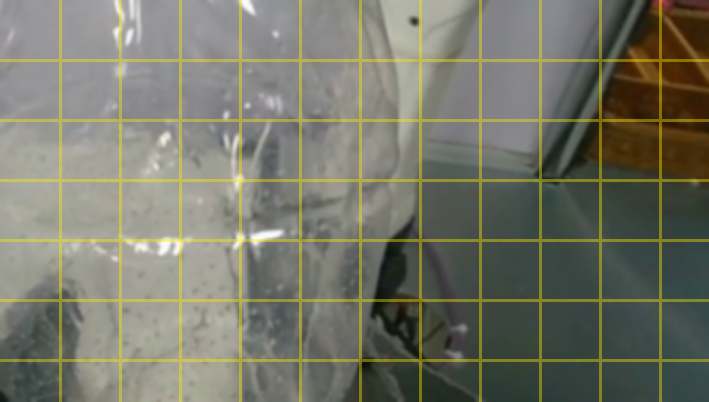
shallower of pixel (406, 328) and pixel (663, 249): pixel (406, 328)
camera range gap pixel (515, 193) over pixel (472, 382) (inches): 8.3
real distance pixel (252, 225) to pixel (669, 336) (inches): 30.8
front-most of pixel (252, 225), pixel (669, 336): pixel (252, 225)
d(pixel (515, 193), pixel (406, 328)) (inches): 10.2
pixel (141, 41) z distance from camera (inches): 3.0
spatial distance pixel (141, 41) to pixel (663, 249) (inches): 34.9
